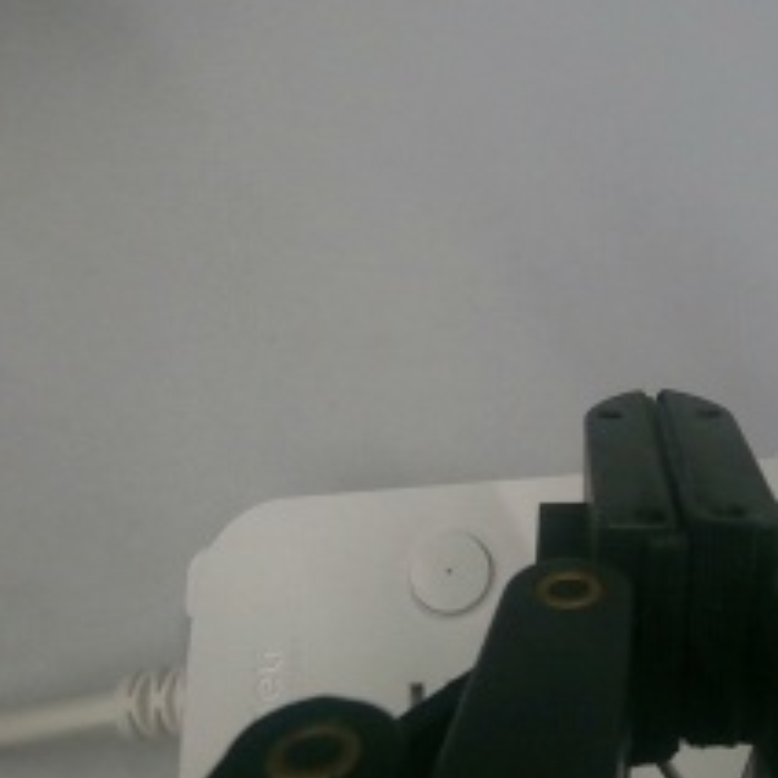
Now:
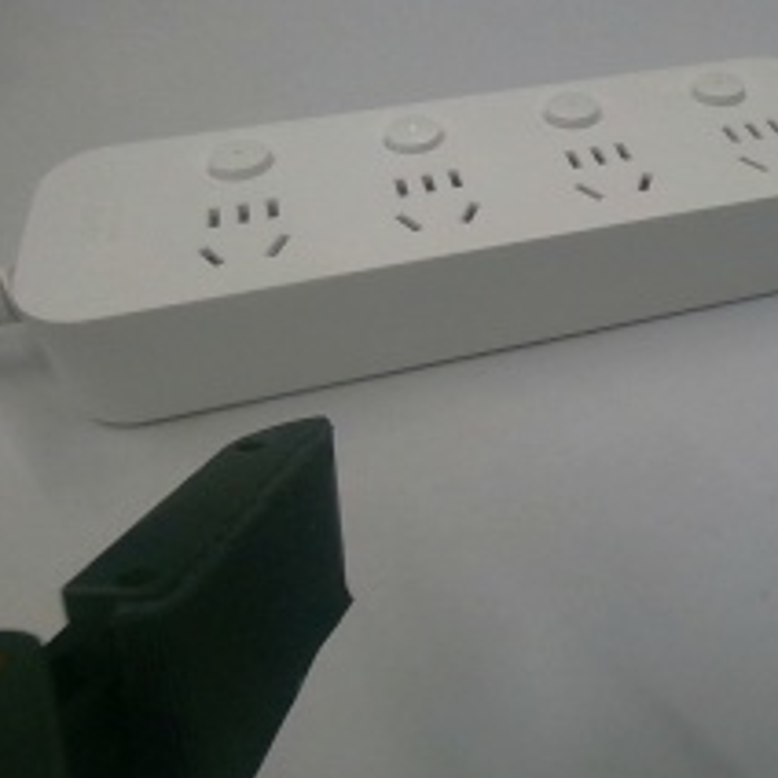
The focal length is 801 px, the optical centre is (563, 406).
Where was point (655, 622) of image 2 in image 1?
out of view
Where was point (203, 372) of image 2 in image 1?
out of view
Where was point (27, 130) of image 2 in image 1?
[171, 244]
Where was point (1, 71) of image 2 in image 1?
[135, 100]
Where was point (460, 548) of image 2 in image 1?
out of view
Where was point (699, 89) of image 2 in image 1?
out of view
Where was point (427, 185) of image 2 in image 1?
hidden
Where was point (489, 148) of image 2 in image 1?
out of view
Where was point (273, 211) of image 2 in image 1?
hidden
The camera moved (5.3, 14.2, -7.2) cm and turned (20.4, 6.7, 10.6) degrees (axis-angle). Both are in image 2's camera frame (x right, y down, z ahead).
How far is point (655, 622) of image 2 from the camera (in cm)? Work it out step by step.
Same point in image 1: out of view, so can't triangulate
Estimated depth ≈ 14.8 cm
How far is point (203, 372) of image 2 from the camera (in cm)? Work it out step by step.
Same point in image 1: out of view, so can't triangulate
Estimated depth ≈ 17.2 cm
